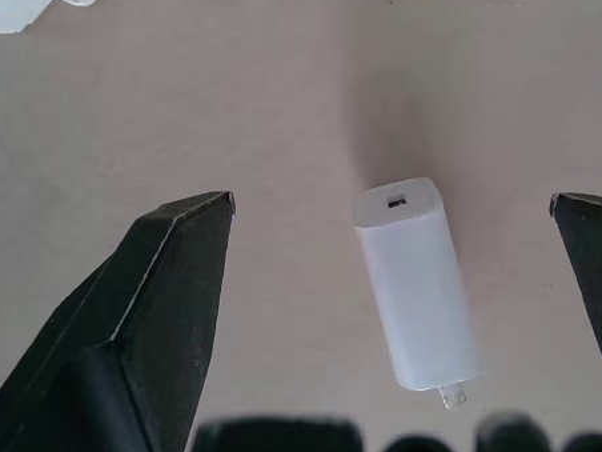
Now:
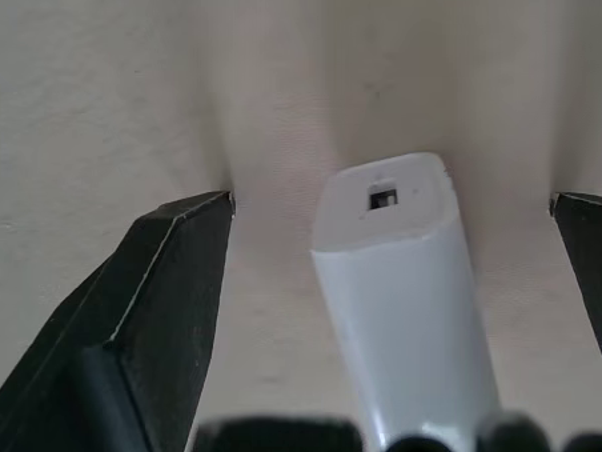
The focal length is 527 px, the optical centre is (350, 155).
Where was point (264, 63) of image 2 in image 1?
[316, 114]
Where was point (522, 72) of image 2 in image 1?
[482, 116]
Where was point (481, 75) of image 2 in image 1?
[455, 118]
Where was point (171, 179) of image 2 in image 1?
[251, 192]
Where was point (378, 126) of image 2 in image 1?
[390, 153]
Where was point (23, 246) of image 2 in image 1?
hidden
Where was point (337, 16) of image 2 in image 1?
[363, 83]
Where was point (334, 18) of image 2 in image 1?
[361, 84]
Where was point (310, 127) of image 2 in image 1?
[345, 155]
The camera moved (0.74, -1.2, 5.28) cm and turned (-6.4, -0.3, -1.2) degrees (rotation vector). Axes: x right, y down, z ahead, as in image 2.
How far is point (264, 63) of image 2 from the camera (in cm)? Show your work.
Match in image 1: (316, 114)
Lens distortion: small
Corrected for the turn = (316, 114) rotated by (6.4, 0.3, 1.2) degrees = (320, 53)
Parallax in x = 320 - 264 = 56 px
Pixels from centre = 320 - 350 = -30 px
Depth = (focal length * move right - pixels from centre * move ahead) / parallax = (527 * 0.74 - (-30) * 5.28) / 56 = (389.98 - (-158.4)) / 56 = 548.38 / 56 = 9.8 cm
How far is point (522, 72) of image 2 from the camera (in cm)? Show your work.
Match in image 1: (482, 116)
Lens distortion: small
Corrected for the turn = (482, 116) rotated by (6.4, 0.3, 1.2) degrees = (488, 59)
Parallax in x = 488 - 522 = -34 px
Pixels from centre = 488 - 350 = 138 px
Depth = (focal length * move right - pixels from centre * move ahead) / parallax = (527 * 0.74 - 138 * 5.28) / (-34) = (389.98 - 728.64) / (-34) = -338.66 / (-34) = 10.0 cm
